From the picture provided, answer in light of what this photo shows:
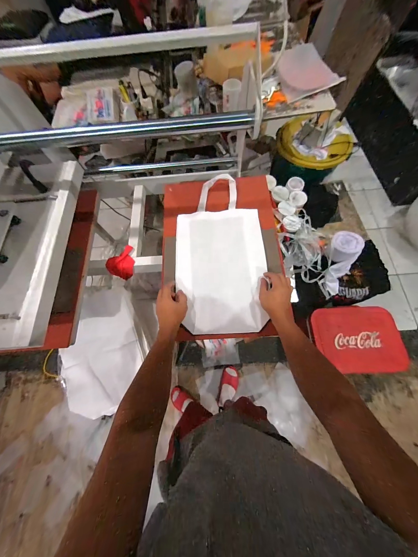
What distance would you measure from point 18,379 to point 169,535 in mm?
1546

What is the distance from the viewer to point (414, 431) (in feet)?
4.159

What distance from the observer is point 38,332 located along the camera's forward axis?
1.616 ft

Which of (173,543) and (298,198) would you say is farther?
(298,198)

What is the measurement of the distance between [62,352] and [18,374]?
1166 mm

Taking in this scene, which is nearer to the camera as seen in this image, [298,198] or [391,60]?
[298,198]

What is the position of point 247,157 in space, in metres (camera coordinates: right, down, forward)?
(0.311, -0.967, 1.519)

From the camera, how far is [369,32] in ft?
4.464

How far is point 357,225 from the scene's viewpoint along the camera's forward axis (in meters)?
1.151

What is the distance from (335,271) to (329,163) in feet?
2.226

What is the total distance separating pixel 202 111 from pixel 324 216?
3.094 ft

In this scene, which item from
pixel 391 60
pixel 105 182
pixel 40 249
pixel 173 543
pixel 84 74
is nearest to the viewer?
pixel 40 249

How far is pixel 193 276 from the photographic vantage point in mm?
623

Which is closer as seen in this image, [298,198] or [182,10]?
[298,198]

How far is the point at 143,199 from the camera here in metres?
0.900

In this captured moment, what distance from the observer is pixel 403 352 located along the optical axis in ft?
3.191

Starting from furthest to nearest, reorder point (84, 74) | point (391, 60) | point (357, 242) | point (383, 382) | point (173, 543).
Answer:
point (391, 60)
point (383, 382)
point (84, 74)
point (357, 242)
point (173, 543)

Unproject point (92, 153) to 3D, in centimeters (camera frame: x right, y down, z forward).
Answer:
(-123.1, -132.4, 201.1)

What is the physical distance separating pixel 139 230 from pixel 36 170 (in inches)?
15.91

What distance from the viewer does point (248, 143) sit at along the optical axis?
1.472 m

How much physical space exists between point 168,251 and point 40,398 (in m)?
1.683

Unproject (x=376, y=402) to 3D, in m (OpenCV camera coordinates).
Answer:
(1.144, 0.844, 1.295)

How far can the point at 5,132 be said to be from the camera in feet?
1.857
